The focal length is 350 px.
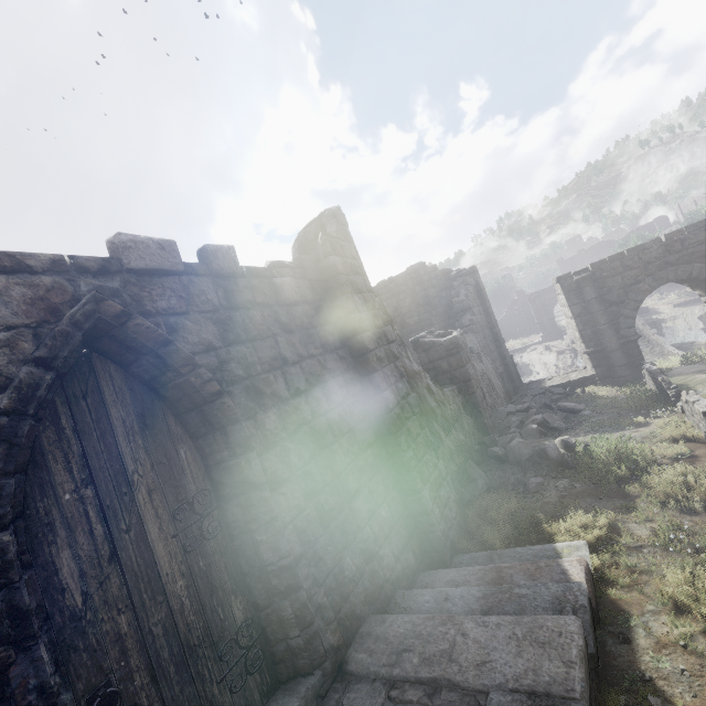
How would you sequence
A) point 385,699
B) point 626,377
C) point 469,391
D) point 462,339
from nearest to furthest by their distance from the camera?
point 385,699
point 469,391
point 462,339
point 626,377

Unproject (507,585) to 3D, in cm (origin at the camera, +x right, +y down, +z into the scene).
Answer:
(189, 284, 431)

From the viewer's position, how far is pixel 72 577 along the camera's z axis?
2.55m

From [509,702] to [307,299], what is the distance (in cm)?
500

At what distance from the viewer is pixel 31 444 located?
253 cm

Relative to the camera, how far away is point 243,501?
12.0 feet

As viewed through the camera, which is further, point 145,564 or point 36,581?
point 145,564

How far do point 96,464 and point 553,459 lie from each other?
898 centimetres

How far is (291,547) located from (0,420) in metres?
2.80

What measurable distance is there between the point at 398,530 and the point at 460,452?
4.01 meters

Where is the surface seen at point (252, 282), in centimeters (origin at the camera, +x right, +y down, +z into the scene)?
(-131, -91, 459)

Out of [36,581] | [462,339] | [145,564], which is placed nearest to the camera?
[36,581]

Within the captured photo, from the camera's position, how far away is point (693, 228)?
14.6 m

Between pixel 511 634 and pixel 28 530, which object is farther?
pixel 511 634

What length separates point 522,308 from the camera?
55125mm

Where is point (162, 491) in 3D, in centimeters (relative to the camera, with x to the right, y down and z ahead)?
(-175, 127, 324)

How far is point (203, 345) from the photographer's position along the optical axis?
3674mm

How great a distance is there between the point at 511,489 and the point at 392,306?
15.3 meters

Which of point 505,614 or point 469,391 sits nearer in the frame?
point 505,614

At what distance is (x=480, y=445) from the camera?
10.2 meters

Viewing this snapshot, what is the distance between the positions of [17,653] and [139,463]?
4.37 feet

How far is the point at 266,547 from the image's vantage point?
3.63 metres

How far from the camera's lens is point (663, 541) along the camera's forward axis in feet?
16.1
